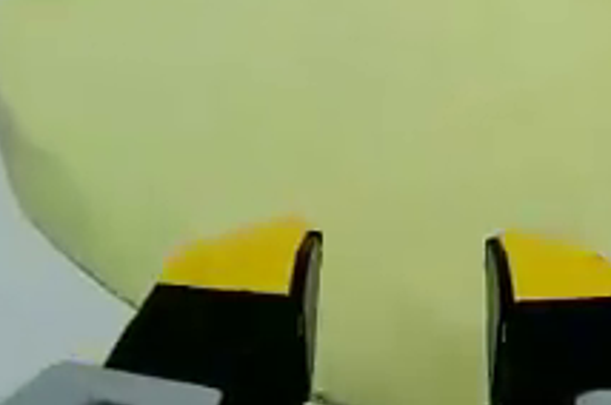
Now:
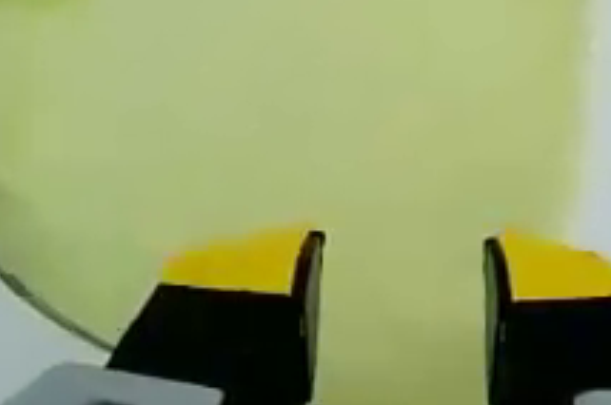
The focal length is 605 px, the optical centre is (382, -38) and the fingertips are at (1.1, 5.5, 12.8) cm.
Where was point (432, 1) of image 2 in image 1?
out of view
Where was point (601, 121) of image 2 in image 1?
out of view
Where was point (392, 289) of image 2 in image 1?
[410, 275]
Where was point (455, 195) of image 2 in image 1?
[506, 188]
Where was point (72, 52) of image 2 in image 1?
out of view
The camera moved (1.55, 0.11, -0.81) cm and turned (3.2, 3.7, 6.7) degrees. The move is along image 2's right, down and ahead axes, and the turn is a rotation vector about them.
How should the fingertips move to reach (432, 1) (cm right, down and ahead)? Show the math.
Same point in image 1: out of view, so can't triangulate
Depth by eye ≈ 28.9 cm
Right of the camera = (x − centre x) × depth / focal length = (432 − 382) × 28.9 / 605 = 2.4 cm
Down from the camera = (y − centre y) × depth / focal length = (1 − (-38)) × 28.9 / 605 = 1.9 cm
Offset = (right, down, depth) − fingertips = (2.4, 1.9, 28.9) − (1.1, 5.5, 12.8) = (1.3, -3.6, 16.1) cm
Would closing now pinch that exact spot? no
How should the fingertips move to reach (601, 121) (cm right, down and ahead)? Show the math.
Same point in image 1: out of view, so can't triangulate
Depth by eye ≈ 19.2 cm
Right of the camera ≈ 7.5 cm
Down from the camera ≈ 5.4 cm
Offset = (right, down, depth) − fingertips = (7.5, 5.4, 19.2) − (1.1, 5.5, 12.8) = (6.4, -0.1, 6.4) cm
Would closing now pinch that exact spot? no
